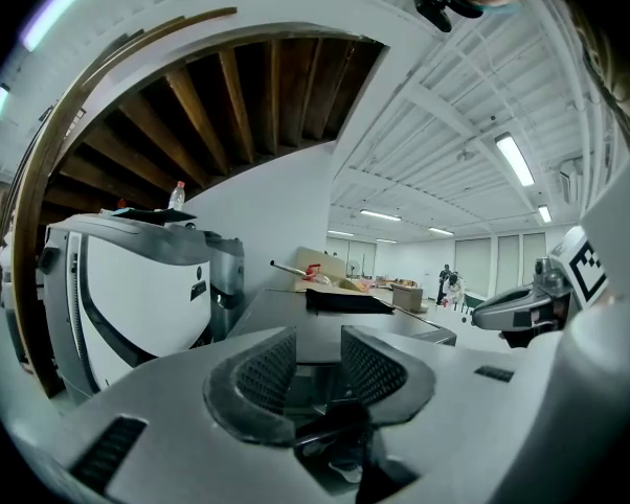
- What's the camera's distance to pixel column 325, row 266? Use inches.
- 64.8 in
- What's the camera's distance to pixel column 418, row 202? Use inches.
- 111.5 in
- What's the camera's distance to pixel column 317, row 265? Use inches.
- 46.1 in
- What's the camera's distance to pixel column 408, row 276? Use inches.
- 209.8 in
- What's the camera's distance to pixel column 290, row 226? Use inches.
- 65.4 in
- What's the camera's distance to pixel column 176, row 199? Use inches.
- 21.9 in
